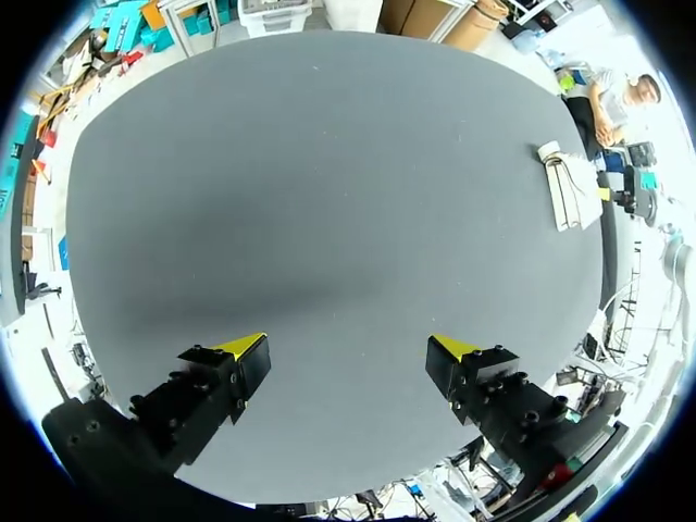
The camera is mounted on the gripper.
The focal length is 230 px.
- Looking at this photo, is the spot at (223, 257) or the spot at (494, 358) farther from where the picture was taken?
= spot at (223, 257)
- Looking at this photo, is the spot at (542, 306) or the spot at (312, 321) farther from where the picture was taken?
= spot at (542, 306)
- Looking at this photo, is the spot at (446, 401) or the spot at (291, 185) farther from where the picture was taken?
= spot at (446, 401)
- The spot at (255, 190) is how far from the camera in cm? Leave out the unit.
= 19.4
